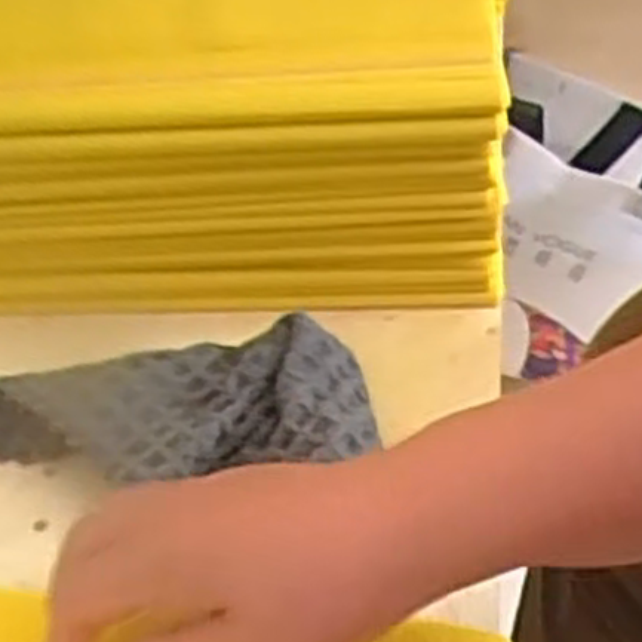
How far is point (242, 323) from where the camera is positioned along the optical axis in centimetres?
57.1

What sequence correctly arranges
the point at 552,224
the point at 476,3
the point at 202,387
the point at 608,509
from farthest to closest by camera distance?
the point at 552,224, the point at 476,3, the point at 202,387, the point at 608,509

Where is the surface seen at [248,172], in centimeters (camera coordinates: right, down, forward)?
(-3.2, -6.5, 51.4)

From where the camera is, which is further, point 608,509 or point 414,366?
point 414,366

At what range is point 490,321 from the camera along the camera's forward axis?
1.794 feet

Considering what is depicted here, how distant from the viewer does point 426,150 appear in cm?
49.8

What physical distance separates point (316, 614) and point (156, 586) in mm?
50

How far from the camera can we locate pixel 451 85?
1.610 ft

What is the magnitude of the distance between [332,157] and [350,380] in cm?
9.6

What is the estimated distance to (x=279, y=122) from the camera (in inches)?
19.41

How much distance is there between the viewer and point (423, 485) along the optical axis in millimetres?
334

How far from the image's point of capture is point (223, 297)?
56.2 cm

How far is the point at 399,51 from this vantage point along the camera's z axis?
52.5 centimetres

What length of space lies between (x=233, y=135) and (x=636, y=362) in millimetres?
226

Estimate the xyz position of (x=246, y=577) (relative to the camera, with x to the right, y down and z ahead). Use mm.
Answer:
(-21, 74, 333)

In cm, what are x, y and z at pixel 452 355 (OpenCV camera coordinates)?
(6.1, 1.6, 53.1)

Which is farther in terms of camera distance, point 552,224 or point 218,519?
point 552,224

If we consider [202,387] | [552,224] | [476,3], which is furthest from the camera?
[552,224]

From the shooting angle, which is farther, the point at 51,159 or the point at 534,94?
the point at 534,94

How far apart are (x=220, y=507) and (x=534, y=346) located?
70.6cm

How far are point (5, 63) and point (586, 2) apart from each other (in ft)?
1.676

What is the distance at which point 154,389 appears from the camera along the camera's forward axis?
49.1cm

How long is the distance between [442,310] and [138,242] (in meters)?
0.147
